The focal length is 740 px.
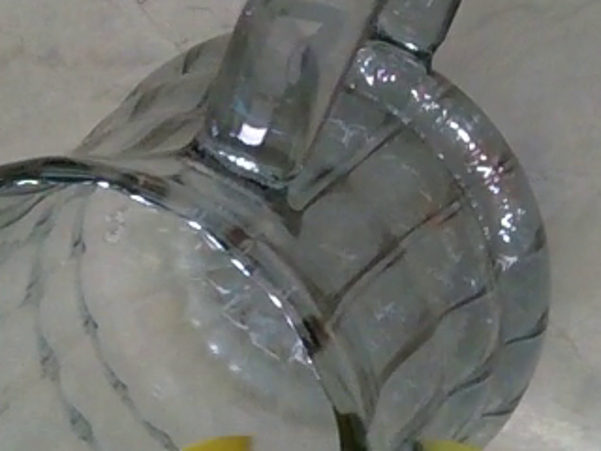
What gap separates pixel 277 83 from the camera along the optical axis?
8.9 cm

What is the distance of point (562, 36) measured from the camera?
0.499 ft

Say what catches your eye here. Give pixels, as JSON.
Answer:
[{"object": "jug", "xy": [297, 217]}]

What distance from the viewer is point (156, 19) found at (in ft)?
0.604

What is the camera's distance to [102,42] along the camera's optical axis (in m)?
0.191

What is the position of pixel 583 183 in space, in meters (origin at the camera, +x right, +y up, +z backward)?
(0.061, 0.009, -0.158)

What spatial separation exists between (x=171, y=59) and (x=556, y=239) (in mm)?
102

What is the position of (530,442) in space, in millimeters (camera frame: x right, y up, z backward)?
(55, -52, -176)

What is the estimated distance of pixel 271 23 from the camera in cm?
8.7

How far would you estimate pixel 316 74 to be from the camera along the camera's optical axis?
0.089 metres

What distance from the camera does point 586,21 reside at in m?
0.150

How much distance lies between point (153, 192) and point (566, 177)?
4.06 inches

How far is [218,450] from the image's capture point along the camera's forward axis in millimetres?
86
